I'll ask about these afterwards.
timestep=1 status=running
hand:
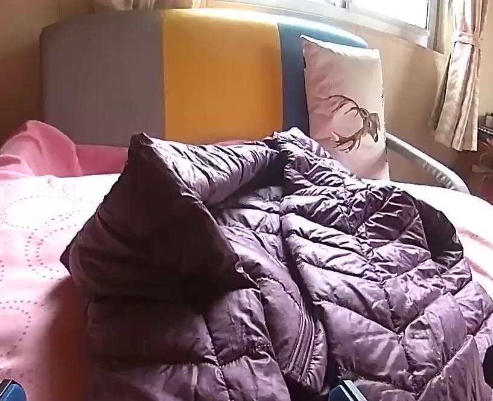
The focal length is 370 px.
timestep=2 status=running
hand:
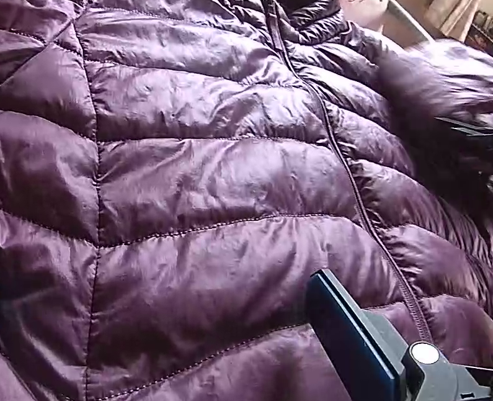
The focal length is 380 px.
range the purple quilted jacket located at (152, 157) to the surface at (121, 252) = 0.047 metres
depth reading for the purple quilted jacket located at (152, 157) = 0.152 metres
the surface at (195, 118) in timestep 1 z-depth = 1.162 metres
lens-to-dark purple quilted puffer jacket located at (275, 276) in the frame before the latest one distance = 0.240 metres
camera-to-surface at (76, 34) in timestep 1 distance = 1.033 metres
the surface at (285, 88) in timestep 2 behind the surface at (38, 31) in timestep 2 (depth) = 0.088 metres
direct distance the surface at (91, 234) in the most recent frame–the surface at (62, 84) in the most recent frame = 0.076 metres
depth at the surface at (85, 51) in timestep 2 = 0.172 metres
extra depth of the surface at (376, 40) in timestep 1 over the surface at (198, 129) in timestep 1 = 0.387 metres
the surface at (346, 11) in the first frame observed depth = 1.512 metres
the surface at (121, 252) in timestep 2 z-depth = 0.120 metres
